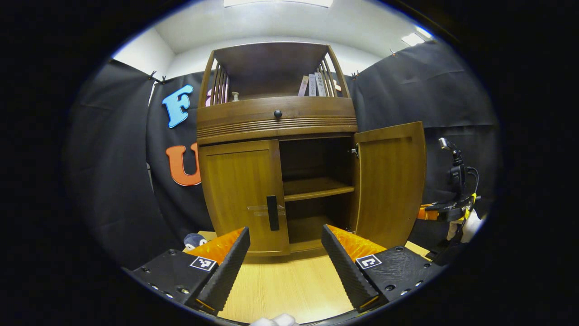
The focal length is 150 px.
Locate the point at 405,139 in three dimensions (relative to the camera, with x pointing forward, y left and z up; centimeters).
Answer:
(24.4, -26.7, 6.5)

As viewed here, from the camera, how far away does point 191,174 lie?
75.4 centimetres

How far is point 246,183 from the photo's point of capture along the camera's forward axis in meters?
0.434

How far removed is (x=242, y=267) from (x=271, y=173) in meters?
0.540

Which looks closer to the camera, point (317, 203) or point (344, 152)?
point (344, 152)

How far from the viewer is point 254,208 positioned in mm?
448

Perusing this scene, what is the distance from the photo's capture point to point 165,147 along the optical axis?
2.252 feet

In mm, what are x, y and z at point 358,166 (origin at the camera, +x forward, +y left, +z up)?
(432, -232, -7)

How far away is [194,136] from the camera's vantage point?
0.747m

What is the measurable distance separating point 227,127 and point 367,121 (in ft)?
3.649

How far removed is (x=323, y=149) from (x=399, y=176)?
0.528 m

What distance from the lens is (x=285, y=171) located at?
754mm

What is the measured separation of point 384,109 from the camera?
0.862m

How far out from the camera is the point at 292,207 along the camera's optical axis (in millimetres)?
803

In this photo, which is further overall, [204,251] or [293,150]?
[293,150]

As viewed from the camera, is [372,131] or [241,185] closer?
[372,131]

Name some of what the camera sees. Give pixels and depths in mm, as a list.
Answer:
- wooden shoe cabinet [276, 120]: 420 mm
- inner shelf [316, 188]: 538 mm
- dark upright handle [273, 213]: 428 mm

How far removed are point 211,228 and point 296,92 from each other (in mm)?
1142
